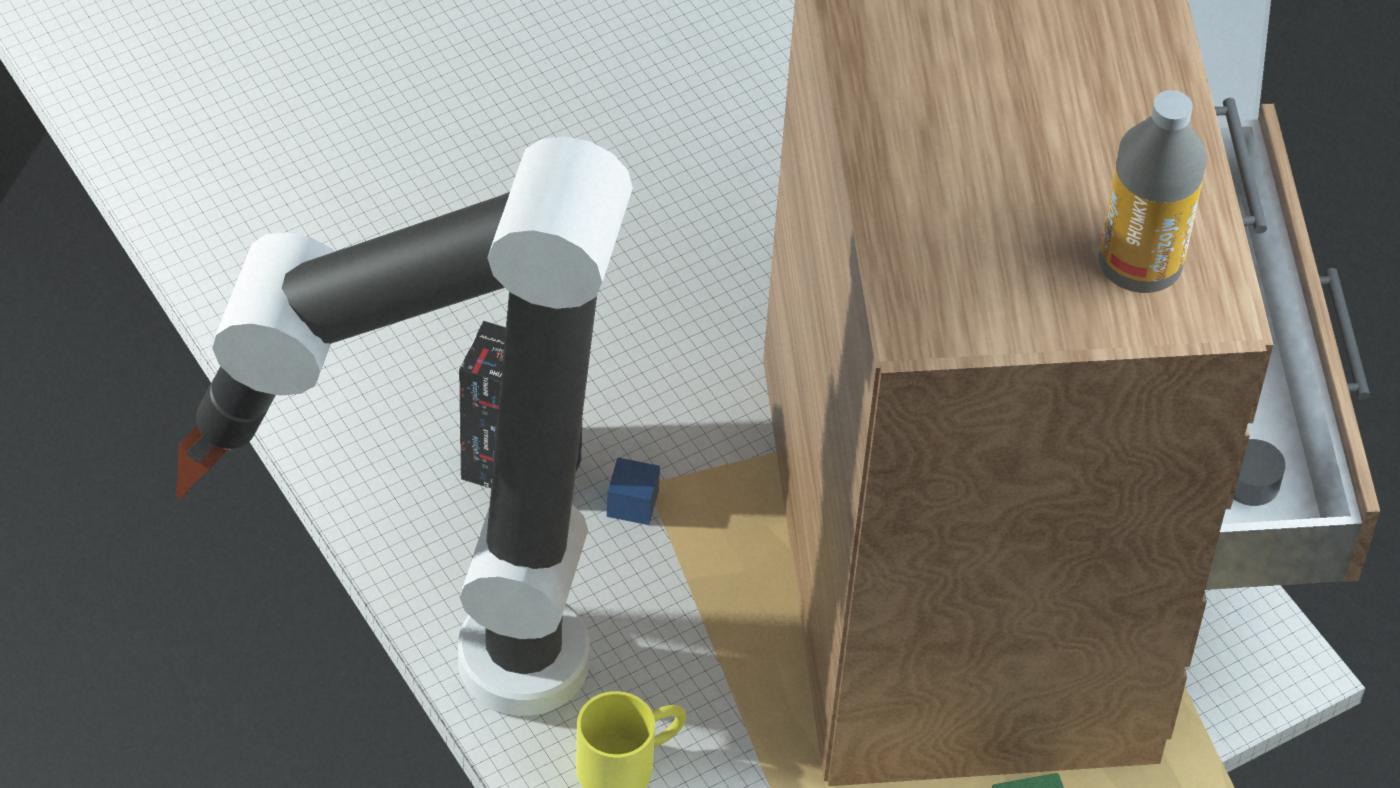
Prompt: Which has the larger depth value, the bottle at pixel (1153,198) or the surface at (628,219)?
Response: the surface at (628,219)

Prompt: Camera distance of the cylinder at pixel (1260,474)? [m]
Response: 3.36 meters

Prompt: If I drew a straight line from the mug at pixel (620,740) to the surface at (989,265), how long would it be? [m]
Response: 0.68 meters

